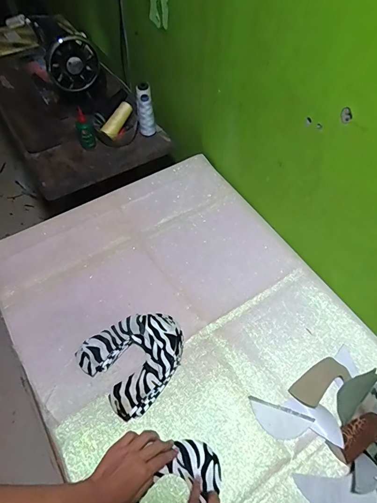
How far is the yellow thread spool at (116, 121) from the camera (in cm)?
95.1
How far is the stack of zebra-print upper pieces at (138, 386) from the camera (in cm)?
63.3
